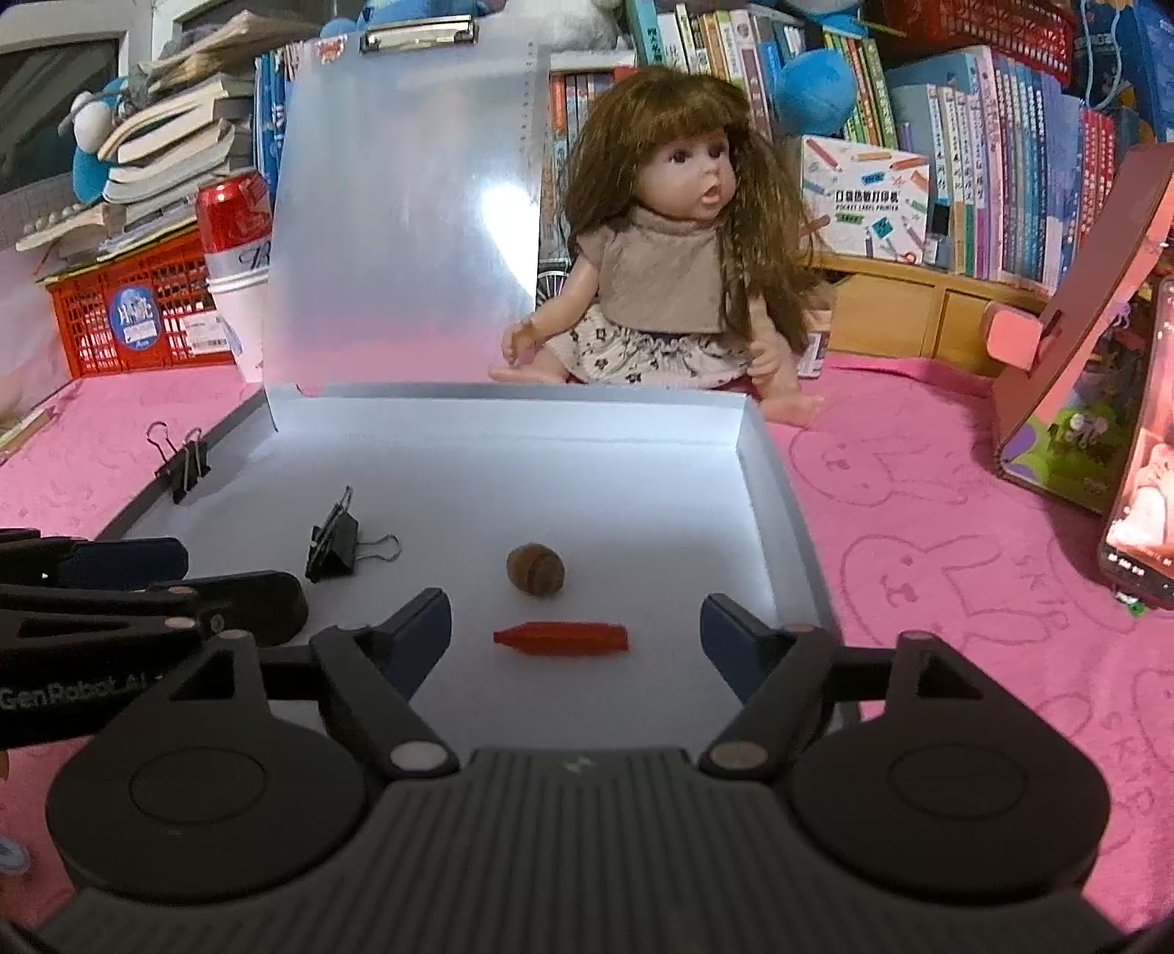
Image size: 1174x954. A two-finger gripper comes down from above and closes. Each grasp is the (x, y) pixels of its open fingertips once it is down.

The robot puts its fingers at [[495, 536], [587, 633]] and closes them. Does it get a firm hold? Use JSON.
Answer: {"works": false, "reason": "blocked"}

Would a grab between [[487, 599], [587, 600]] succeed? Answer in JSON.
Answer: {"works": false, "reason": "slips"}

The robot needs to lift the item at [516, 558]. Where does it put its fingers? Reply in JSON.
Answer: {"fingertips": [[470, 586], [604, 569]]}

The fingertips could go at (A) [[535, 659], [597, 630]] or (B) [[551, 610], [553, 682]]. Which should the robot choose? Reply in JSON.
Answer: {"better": "B", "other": "slips"}

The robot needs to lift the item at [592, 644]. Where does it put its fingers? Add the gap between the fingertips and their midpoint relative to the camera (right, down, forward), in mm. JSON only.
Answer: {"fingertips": [[558, 678], [563, 612]], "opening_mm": 30, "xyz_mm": [-7, 61, 183]}

